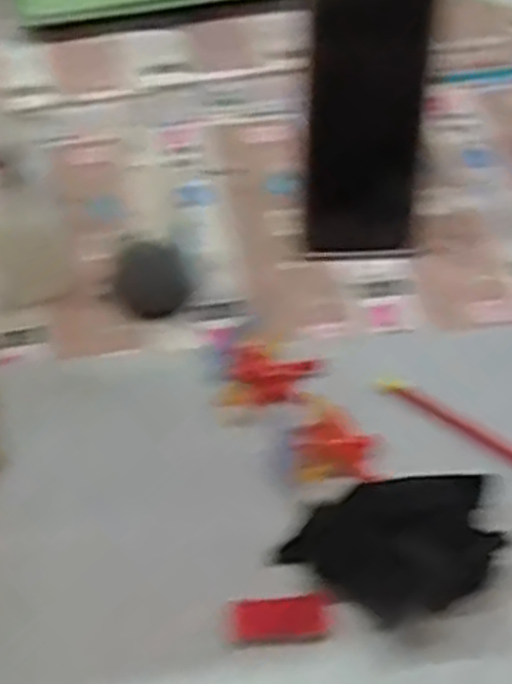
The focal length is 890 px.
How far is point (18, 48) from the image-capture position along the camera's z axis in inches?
26.93

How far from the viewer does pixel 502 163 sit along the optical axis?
0.60 meters

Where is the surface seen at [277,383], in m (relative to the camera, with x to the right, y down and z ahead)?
(0.011, 0.023, 0.476)

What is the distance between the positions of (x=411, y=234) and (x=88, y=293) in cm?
19.9

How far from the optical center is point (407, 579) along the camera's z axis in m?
0.37

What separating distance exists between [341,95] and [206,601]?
0.28 metres

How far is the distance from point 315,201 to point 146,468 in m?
0.20

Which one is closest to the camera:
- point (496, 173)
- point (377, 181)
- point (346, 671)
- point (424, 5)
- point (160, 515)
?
point (346, 671)

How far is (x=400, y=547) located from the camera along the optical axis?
1.234 ft

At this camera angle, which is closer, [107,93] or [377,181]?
[377,181]

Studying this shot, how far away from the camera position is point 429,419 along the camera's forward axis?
0.46m

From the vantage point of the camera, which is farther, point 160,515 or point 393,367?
point 393,367

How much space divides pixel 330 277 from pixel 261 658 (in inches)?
9.44

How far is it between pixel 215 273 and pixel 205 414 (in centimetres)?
10.5

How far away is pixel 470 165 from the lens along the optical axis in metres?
0.60

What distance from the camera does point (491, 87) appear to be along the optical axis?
0.66 metres

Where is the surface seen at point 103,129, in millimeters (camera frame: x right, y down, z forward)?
(-109, -150, 632)

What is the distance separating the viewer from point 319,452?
434 mm

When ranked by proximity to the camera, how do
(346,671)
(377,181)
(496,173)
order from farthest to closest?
(496,173), (377,181), (346,671)

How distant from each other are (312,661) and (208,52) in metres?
0.49

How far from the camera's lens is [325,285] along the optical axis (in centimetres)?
53.0

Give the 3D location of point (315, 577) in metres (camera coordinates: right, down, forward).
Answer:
(0.026, 0.107, 0.397)

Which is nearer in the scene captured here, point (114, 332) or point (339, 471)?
point (339, 471)
